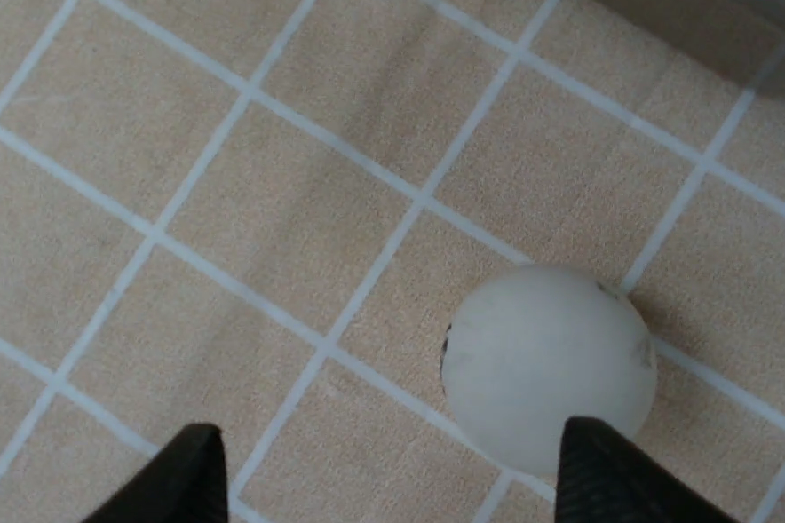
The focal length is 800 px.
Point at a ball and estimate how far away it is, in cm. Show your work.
Position in the image: (546, 348)
Endpoints: (450, 410), (641, 319)
Span in the image = √((641 - 450)² + (410 - 319)²) = 212 px
Actual span ≈ 3.8 cm
Depth = focal length × actual span / span in the image = 800 × 3.8 / 212 = 14.3 cm
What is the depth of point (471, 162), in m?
0.18
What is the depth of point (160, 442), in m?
0.18
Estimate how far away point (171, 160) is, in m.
0.18
